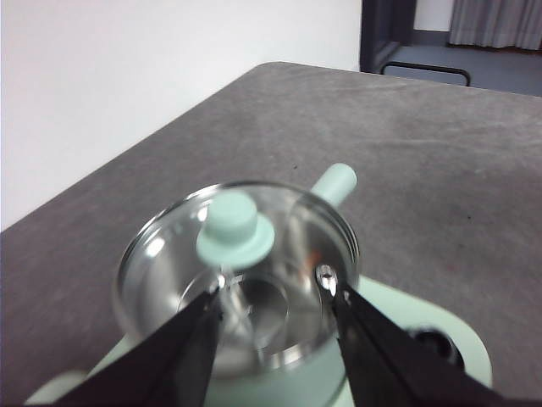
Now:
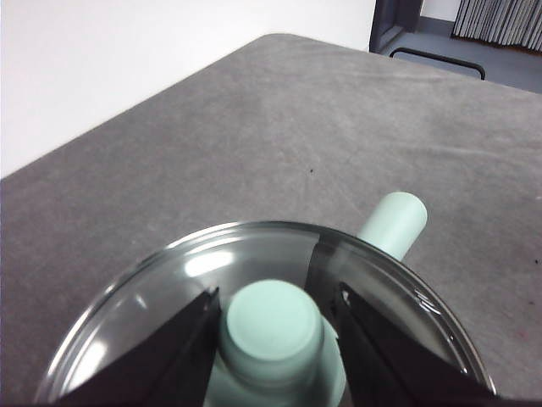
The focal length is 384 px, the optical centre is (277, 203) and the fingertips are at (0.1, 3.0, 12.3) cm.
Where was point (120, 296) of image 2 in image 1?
[159, 225]
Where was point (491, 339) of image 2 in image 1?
[427, 272]
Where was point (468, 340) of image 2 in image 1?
[353, 234]
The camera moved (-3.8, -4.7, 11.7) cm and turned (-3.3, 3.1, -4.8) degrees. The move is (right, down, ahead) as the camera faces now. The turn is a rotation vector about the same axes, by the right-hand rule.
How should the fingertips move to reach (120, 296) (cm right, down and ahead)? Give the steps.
In image 1: (159, 225)
Lens distortion: small
Without the rotation = (159, 225) rotated by (3.3, -3.1, 4.8) degrees = (135, 192)
Shift in y = 192 − 296 = -104 px
Pixels from centre = 192 − 203 = -11 px
Depth = (focal length × move down − pixels from centre × move ahead) ÷ shift = (384 × (-4.7) − (-11) × 11.7) ÷ (-104) = (-1804.8 − (-128.7)) ÷ (-104) = -1676.1 ÷ (-104) = 16.1 cm
Right of the camera = (x − centre x) × depth ÷ focal length = (120 − 277) × 16.1 ÷ 384 = -6.6 cm
Down from the camera = (y − centre y) × depth ÷ focal length = (296 − 203) × 16.1 ÷ 384 = 3.9 cm
Offset = (right, down, depth) − fingertips = (-6.6, 3.9, 16.1) − (0.1, 3.0, 12.3) = (-6.7, 0.9, 3.8) cm
Between the fingers? no
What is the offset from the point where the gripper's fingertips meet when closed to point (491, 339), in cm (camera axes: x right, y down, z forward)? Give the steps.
In image 1: (427, 272)
Lens distortion: small
Without the rotation = (427, 272) rotated by (3.3, -3.1, 4.8) degrees = (397, 259)
Shift in x = 397 − 491 = -94 px
Pixels from centre = 397 − 277 = 120 px
Depth = (focal length × move right − pixels from centre × move ahead) ÷ shift = (384 × (-3.8) − 120 × 11.7) ÷ (-94) = (-1459.2 − 1404) ÷ (-94) = -2863.2 ÷ (-94) = 30.5 cm
Right of the camera ≈ 16.9 cm
Down from the camera ≈ 10.7 cm
Offset = (right, down, depth) − fingertips = (16.9, 10.7, 30.5) − (0.1, 3.0, 12.3) = (16.8, 7.7, 18.2) cm
Between the fingers? no
